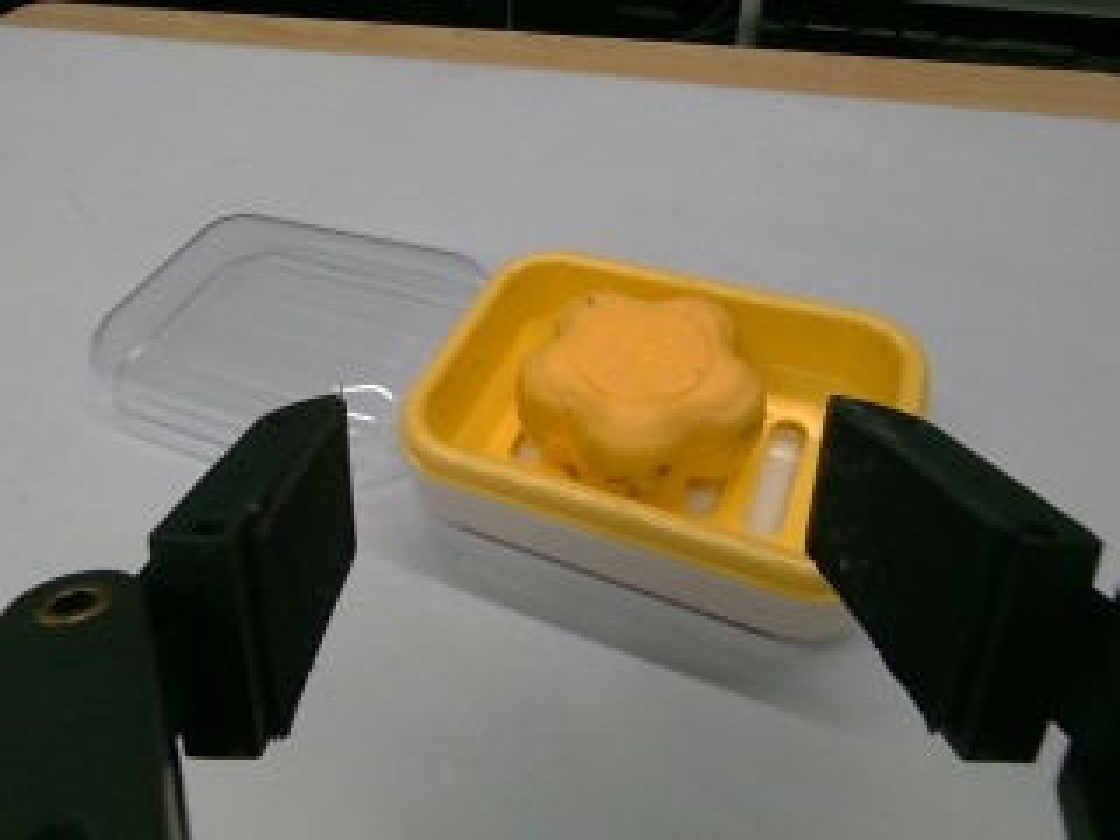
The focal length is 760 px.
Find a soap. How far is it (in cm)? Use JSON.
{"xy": [635, 376], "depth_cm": 19.4}
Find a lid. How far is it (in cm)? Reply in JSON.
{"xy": [264, 330], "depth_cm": 29.1}
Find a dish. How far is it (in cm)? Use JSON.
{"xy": [859, 344], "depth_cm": 21.5}
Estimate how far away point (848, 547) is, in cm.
9.0
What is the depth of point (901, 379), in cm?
20.1
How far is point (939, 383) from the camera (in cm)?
24.2
